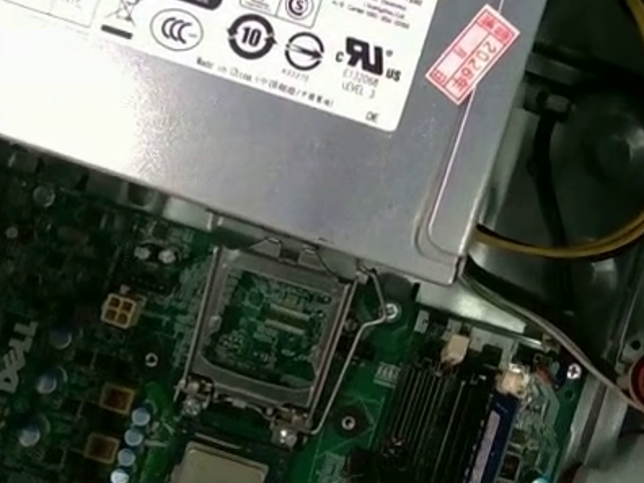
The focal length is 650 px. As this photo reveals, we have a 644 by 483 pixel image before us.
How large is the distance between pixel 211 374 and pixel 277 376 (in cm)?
2.4

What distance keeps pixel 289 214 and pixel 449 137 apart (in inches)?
1.06

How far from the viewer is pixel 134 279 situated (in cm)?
23.7

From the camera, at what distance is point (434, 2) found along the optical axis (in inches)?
3.82

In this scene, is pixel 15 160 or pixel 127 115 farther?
pixel 15 160

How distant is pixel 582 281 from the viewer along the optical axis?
0.822 ft

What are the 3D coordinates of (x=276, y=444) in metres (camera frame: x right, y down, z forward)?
(-0.016, 0.074, 0.237)

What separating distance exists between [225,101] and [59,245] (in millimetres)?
164

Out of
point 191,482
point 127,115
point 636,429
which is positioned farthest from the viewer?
point 636,429

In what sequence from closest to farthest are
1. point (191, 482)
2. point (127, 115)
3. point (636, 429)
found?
1. point (127, 115)
2. point (191, 482)
3. point (636, 429)

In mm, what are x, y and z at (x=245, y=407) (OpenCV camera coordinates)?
(-28, 60, 235)

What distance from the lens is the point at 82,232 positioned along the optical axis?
0.24m

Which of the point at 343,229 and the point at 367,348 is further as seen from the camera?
the point at 367,348

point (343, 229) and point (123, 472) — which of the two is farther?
point (123, 472)

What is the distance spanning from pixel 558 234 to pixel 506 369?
0.198 ft

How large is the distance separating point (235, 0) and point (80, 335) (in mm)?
172

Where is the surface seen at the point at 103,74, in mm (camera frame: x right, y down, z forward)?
(-32, -25, 96)

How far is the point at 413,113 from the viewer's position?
9.7cm

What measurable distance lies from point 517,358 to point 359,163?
167mm

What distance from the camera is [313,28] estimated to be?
9.7 centimetres

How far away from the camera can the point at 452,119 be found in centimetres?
9.7

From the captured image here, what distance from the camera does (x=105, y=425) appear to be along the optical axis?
0.770 feet

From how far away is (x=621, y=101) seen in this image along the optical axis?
0.25m
